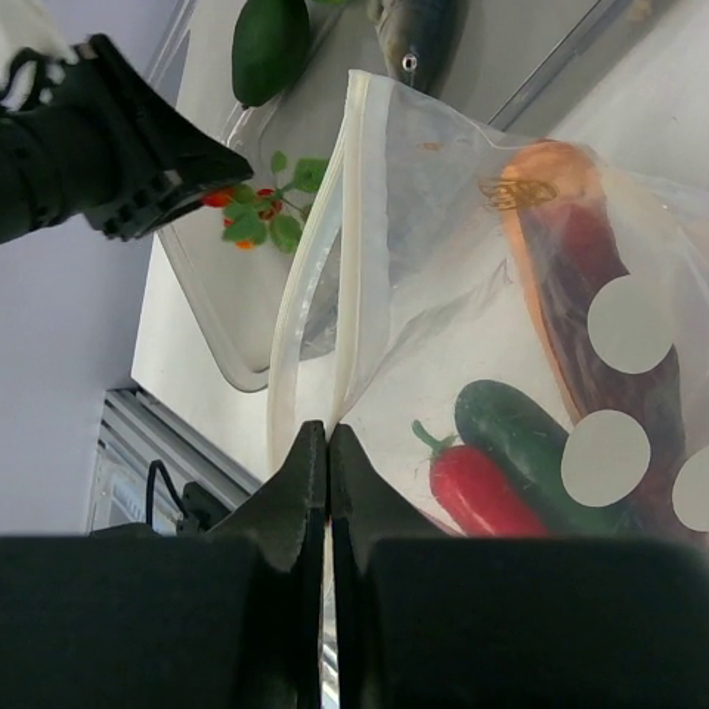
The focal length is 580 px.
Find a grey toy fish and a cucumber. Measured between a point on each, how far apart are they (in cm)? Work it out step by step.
Grey toy fish: at (415, 30), depth: about 36.5 cm
Cucumber: at (272, 30), depth: about 44.1 cm
Offset across the image: about 10.9 cm
Depth offset = 44.1 - 36.5 = 7.6 cm
Distance = sqrt(offset across the image^2 + depth offset^2) = sqrt(10.9^2 + 7.6^2) = 13.3 cm
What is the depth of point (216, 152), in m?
0.37
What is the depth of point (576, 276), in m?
0.23
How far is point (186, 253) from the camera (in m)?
0.47
